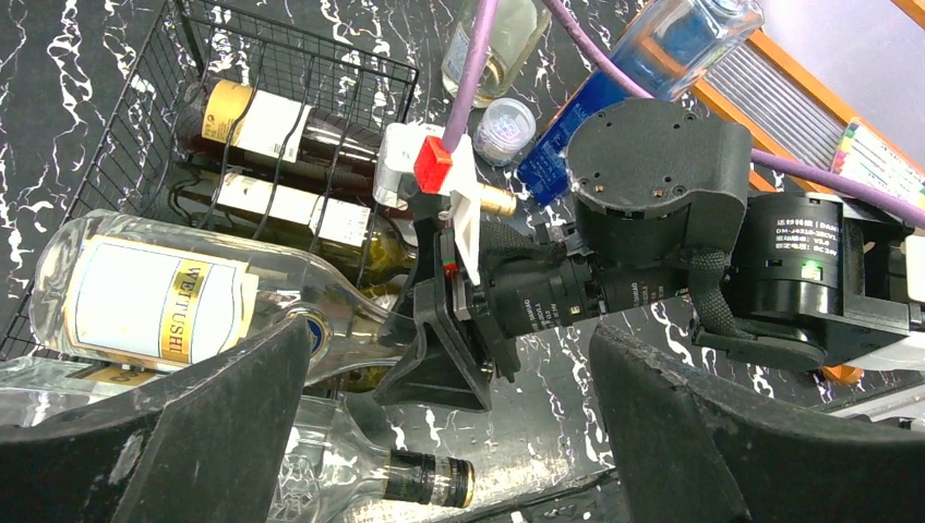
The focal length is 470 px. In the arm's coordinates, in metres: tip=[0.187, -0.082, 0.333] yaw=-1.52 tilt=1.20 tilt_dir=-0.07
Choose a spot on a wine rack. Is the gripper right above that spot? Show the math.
Wine rack: at (355, 92)
Going straight down, the gripper lands at: (352, 384)
Gap right in the picture ≈ -0.018 m
Gap up in the picture ≈ 0.319 m
Picture right, in the arm's axes = (cos(yaw), sin(yaw)) = (cos(-1.52), sin(-1.52)) = (0.051, -0.999)
Picture up, in the arm's axes = (-sin(yaw), cos(yaw)) = (0.999, 0.051)
Move = gap right * picture right + gap up * picture up = -0.018 * (0.051, -0.999) + 0.319 * (0.999, 0.051) = (0.318, 0.034) m
Goal = tip + move = (0.187, -0.082) + (0.318, 0.034) = (0.505, -0.048) m
Distance to move = sqrt(0.318^2 + 0.034^2) = 0.320 m
Lined up (within 0.02 m)? 0.320 >= 0.02, so no
